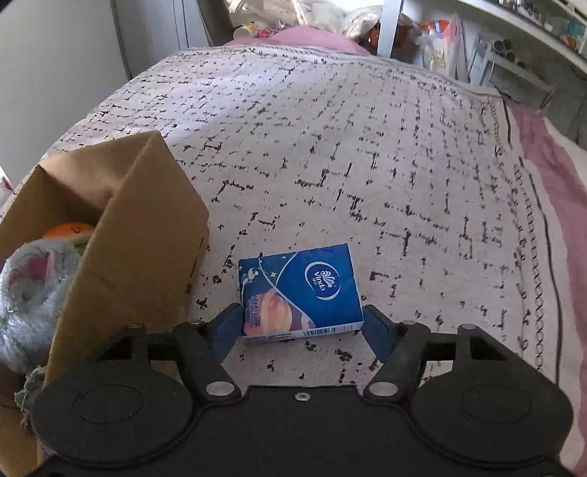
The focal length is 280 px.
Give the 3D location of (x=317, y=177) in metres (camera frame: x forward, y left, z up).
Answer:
(0.241, -0.021, 0.054)

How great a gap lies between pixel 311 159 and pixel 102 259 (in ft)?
0.67

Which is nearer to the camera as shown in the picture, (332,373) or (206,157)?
(332,373)

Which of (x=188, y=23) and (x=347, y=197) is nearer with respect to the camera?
(x=347, y=197)

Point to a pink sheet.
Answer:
(555,205)

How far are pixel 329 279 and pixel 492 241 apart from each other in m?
0.18

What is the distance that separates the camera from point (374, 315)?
113 millimetres

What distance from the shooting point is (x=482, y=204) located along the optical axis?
0.756 ft

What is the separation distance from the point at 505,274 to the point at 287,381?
0.647ft

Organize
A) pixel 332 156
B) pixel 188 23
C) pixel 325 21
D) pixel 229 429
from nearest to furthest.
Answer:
pixel 229 429 → pixel 332 156 → pixel 325 21 → pixel 188 23

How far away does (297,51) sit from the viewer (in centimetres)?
46.7

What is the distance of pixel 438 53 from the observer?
2.060 ft

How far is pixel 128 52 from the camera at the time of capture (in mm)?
1098

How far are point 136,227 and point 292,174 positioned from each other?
15.8 centimetres

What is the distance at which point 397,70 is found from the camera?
0.41 meters

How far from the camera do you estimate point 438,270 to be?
0.623 ft

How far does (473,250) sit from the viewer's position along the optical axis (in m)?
0.20

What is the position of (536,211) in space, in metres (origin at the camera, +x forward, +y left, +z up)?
(0.233, -0.287, 0.034)

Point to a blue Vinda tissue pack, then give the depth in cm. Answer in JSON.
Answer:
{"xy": [300, 291], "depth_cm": 13.4}
